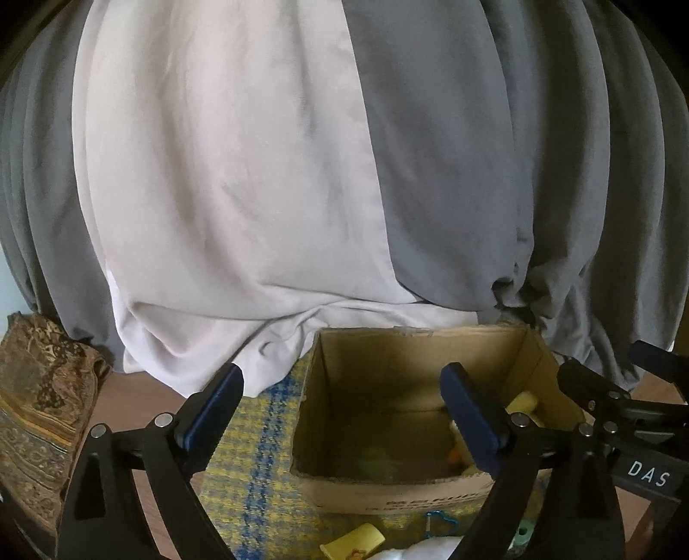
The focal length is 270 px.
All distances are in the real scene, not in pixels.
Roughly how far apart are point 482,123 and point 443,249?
18.1cm

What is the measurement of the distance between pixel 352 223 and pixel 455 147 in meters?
0.164

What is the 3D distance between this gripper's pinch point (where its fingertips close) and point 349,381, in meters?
0.171

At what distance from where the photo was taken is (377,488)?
5.31 inches

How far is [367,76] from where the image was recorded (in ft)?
0.810

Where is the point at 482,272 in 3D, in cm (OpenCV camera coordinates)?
(19.4, -2.7, 33.1)

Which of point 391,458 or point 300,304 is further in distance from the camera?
point 300,304

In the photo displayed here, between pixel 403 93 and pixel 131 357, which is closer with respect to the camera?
pixel 403 93

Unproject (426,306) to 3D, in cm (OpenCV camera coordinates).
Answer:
(14.3, 2.5, 43.4)

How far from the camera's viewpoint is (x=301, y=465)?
0.154 metres

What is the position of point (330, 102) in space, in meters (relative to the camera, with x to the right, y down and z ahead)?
(-0.015, -0.233, 0.267)

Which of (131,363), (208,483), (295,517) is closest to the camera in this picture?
(295,517)

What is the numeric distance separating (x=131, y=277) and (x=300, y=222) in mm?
204

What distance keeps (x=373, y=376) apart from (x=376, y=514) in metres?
0.156

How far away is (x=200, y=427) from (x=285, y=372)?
1.084 feet

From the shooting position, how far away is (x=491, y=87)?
18.3 cm

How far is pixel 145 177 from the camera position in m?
0.190

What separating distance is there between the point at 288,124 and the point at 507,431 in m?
0.282

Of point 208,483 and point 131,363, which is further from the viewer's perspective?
point 131,363

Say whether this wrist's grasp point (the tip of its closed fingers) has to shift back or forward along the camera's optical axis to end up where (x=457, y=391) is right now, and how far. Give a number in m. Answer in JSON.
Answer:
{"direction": "back", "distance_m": 0.040}

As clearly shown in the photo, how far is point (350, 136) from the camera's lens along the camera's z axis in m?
0.300

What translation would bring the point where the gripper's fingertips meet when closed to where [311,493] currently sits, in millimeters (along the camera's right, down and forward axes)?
(-22, 114, 24)

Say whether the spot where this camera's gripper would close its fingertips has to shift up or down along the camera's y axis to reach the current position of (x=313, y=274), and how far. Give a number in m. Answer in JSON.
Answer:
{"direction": "up", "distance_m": 0.058}

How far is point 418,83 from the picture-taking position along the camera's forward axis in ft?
0.724

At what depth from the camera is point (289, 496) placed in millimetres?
232

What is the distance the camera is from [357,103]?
27.5 centimetres

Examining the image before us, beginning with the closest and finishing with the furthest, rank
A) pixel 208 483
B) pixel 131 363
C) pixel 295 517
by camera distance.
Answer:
1. pixel 295 517
2. pixel 208 483
3. pixel 131 363
